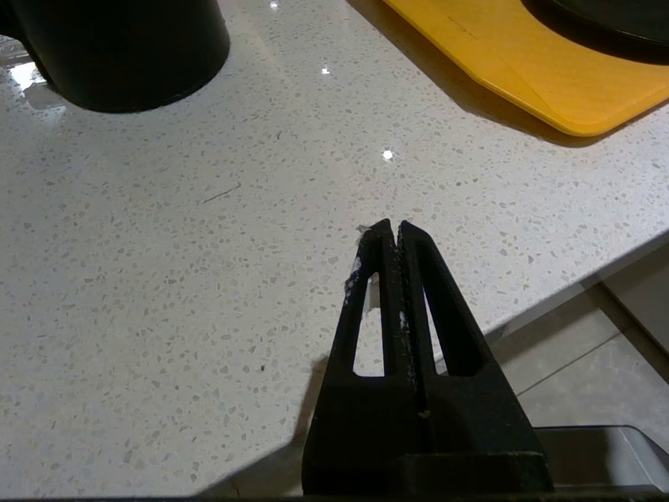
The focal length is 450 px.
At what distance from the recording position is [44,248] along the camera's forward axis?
10.75 inches

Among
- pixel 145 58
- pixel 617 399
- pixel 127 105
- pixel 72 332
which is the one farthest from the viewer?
pixel 617 399

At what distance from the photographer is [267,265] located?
0.259 metres

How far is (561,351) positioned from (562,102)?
92.7 cm

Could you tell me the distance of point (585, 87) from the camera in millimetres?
326

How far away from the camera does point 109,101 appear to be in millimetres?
322

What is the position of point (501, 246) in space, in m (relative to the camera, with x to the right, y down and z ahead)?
(0.096, -0.003, 0.259)

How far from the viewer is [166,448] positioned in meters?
0.210

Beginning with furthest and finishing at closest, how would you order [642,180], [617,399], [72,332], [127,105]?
1. [617,399]
2. [127,105]
3. [642,180]
4. [72,332]

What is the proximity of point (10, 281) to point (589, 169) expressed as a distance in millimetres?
354

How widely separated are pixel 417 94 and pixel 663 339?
0.974 metres

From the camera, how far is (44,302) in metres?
0.254

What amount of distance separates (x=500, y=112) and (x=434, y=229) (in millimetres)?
114

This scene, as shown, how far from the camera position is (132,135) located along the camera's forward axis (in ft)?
1.046

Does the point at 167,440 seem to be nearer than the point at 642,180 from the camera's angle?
Yes

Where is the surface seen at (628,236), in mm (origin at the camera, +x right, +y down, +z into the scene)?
(172, -9, 258)

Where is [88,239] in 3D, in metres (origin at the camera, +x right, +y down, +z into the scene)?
(-0.145, -0.007, 0.275)

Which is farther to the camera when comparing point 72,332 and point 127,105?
point 127,105

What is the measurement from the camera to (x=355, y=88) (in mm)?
335

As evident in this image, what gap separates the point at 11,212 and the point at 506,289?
0.987ft

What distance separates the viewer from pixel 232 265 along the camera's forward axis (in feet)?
0.855

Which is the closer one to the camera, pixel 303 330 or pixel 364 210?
pixel 303 330

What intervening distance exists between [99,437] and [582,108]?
0.355 m
